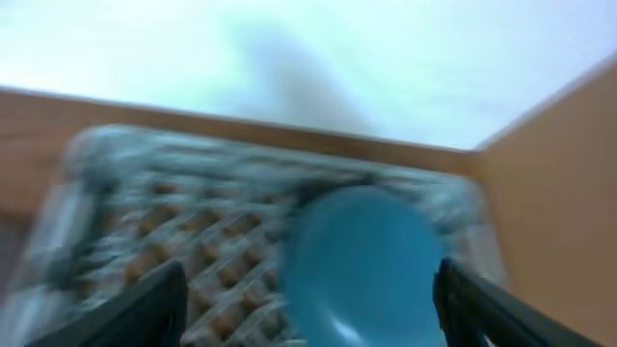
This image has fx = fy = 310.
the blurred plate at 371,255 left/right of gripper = right
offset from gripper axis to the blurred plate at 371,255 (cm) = right 7.0 and down 15.1
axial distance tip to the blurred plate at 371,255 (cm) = 19.8
